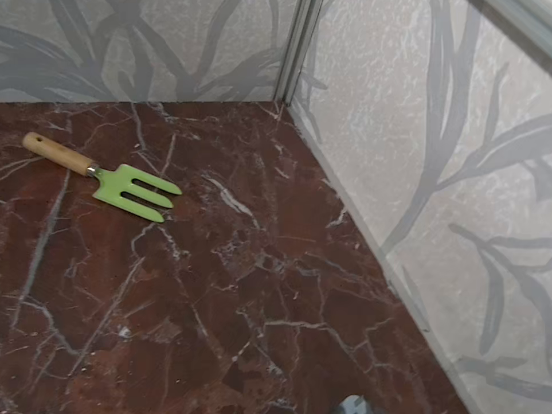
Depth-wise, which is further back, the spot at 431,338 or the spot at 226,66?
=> The spot at 226,66
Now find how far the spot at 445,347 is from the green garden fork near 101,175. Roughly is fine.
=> 54 cm
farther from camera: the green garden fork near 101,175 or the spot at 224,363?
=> The green garden fork near 101,175
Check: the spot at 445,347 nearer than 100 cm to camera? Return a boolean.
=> True
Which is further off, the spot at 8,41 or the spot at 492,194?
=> The spot at 8,41
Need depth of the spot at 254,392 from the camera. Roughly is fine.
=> 45 cm
